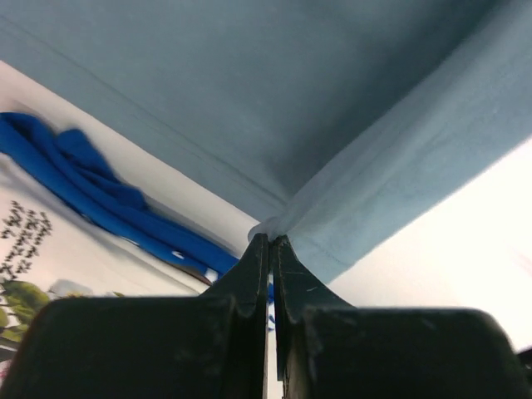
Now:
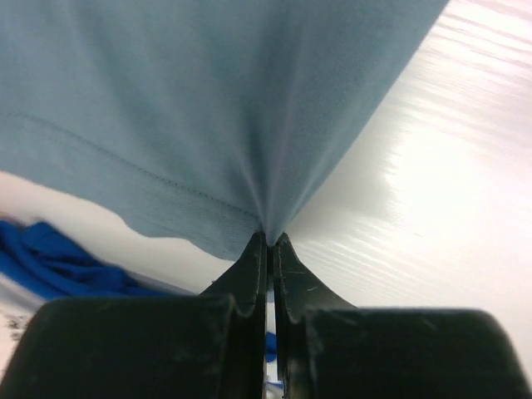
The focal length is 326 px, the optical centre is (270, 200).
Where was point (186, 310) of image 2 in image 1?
on the gripper
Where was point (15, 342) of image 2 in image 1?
[1, 241]
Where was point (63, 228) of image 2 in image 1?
[97, 141]
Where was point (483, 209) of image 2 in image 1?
[446, 202]
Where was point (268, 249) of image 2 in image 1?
on the gripper
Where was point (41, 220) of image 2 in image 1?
[75, 128]
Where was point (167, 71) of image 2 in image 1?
[278, 43]
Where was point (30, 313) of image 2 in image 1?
[49, 212]
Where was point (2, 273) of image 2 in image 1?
[24, 168]
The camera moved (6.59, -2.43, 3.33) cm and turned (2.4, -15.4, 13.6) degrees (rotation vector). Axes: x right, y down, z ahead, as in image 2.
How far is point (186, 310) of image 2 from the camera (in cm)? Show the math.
Match in image 1: it moves with the camera, so can't triangulate
Depth ≈ 3.4 cm
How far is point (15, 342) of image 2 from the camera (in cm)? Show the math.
Match in image 1: (1, 241)
Lens distortion: small
Corrected for the turn = (1, 241) rotated by (-2.4, 15.4, -13.6) degrees = (137, 292)
Shift in x = 137 − 15 = 122 px
Pixels from centre = 137 − 270 = -133 px
Depth = (focal length × move right − pixels from centre × move ahead) ÷ shift = (326 × 6.59 − (-133) × 3.33) ÷ 122 = (2148.34 − (-442.89)) ÷ 122 = 2591.23 ÷ 122 = 21.2 cm
